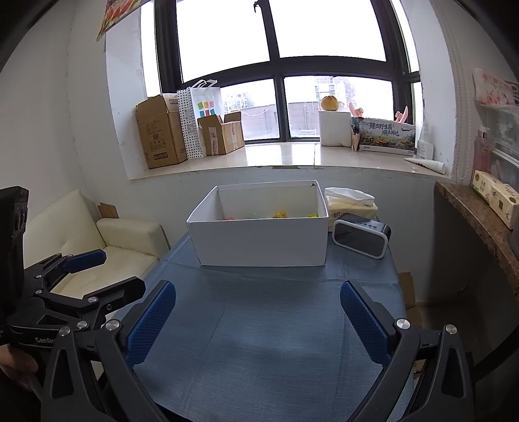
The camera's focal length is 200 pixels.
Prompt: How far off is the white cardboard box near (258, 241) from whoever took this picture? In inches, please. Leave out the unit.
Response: 15.4

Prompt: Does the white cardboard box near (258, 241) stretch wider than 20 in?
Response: No

